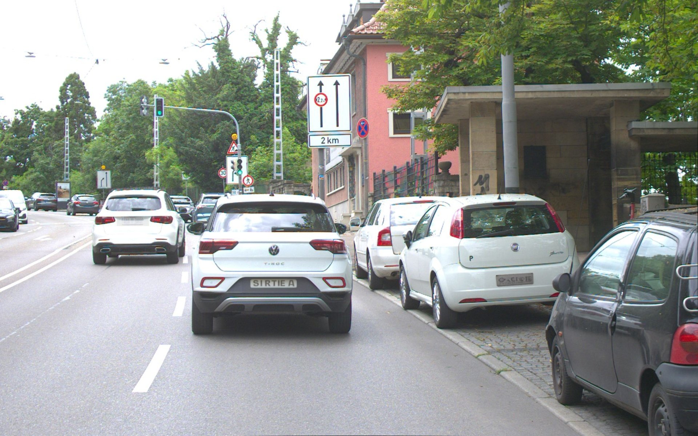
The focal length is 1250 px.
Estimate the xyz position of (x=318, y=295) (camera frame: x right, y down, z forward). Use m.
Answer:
(-0.29, 0.83, 12.63)

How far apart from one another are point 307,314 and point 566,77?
17.2 meters

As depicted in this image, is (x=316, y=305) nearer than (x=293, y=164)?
Yes

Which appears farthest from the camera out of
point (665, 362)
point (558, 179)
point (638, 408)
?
point (558, 179)

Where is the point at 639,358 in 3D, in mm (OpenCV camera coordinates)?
(1692, 833, 7195)

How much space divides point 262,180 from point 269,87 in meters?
13.0

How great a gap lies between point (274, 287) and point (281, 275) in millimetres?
155

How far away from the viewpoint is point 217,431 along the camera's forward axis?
8.35 meters

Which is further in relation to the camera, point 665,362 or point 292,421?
point 292,421

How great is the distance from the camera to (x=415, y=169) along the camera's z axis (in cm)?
4195

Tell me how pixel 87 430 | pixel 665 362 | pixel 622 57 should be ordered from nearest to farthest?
pixel 665 362, pixel 87 430, pixel 622 57

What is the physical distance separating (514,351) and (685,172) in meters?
23.9

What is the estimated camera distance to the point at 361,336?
43.5ft

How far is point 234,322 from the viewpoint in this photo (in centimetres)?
1335

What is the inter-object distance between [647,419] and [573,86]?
2360 cm

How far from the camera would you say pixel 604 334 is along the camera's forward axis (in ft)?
26.0

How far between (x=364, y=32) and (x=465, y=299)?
38401mm

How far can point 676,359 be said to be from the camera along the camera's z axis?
6622 mm

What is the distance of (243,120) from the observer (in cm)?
7480

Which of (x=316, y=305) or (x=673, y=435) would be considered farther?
(x=316, y=305)

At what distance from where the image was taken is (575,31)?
2749 cm

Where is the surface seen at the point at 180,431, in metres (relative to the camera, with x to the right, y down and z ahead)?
(-1.12, 1.45, 8.34)

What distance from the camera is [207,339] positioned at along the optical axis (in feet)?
43.0
